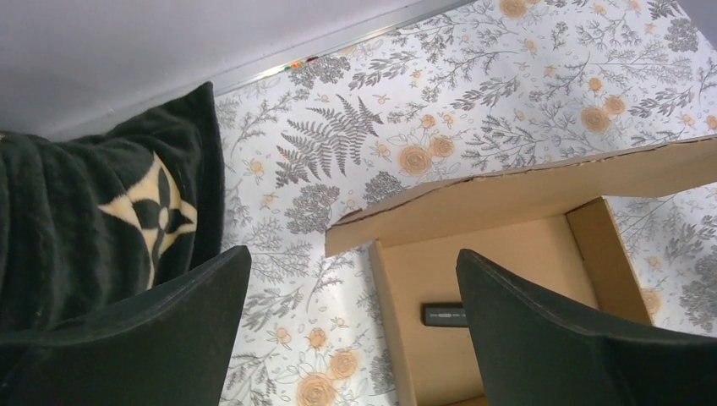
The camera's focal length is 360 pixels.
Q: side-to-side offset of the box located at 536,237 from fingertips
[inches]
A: Right 9 inches.
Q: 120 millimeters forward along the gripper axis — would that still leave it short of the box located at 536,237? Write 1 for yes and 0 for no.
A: 1
